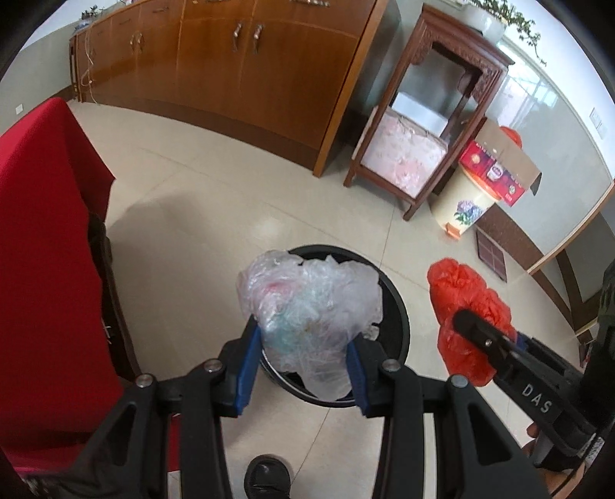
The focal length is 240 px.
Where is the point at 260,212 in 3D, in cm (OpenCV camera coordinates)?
(-12.2, -14.9, 70.6)

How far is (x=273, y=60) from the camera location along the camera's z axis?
569 millimetres

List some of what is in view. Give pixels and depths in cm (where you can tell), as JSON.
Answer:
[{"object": "black round bin", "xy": [396, 306], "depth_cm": 35.2}, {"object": "crumpled clear plastic bag", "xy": [307, 306]}, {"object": "red-covered table", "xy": [42, 246]}, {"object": "tiled floor", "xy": [215, 207], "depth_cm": 67.6}]

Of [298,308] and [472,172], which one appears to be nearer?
[298,308]

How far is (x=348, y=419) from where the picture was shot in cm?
44.2

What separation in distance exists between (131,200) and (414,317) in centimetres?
98.3

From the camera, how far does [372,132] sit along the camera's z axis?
26.50 inches

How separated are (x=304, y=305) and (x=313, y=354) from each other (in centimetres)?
2.2

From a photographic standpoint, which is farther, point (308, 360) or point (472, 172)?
point (472, 172)

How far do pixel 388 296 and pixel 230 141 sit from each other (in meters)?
0.897

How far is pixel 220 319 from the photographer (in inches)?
19.91

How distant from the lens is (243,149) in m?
0.874

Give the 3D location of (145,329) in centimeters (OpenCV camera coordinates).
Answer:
(-35.7, 15.7, 44.0)

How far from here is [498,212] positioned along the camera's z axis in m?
0.938

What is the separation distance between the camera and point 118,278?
48.0 cm

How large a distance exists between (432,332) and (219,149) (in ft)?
3.364

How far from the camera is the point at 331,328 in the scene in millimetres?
96

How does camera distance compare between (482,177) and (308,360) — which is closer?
(308,360)
